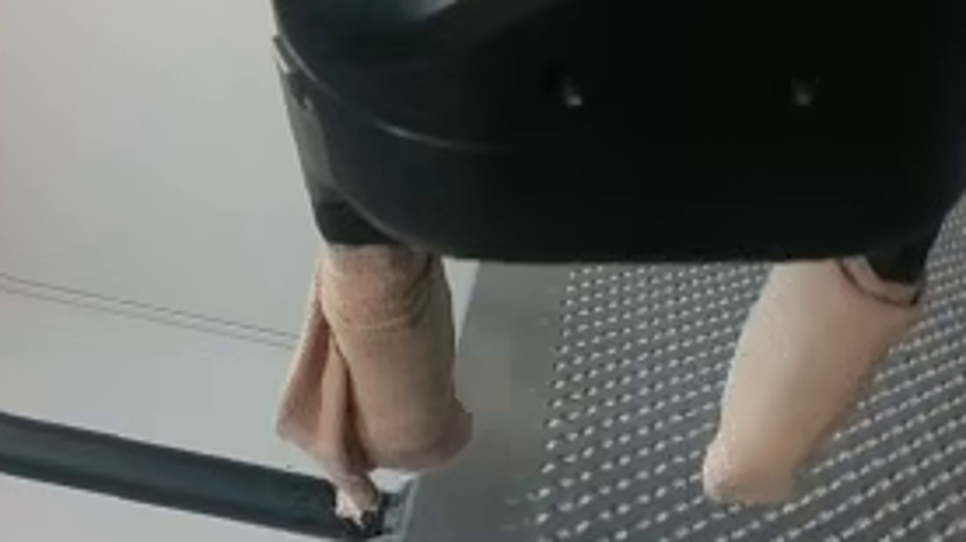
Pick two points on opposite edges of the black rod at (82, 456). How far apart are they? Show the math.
Physical span ~ 2.8 cm
Endpoints: (76, 486), (88, 431)
Apparent span = sqrt((88 - 76)**2 + (486 - 431)**2) = 56 px
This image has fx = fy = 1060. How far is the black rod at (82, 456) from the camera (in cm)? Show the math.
Distance from the camera = focal length * physical span / apparent span = 1060 * 2.8 / 56 = 53.0 cm
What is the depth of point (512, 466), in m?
0.54
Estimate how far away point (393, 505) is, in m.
0.53
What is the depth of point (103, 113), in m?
1.57
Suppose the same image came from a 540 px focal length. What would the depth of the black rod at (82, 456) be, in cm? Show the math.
Distance from the camera = focal length * physical span / apparent span = 540 * 2.8 / 56 = 27.0 cm
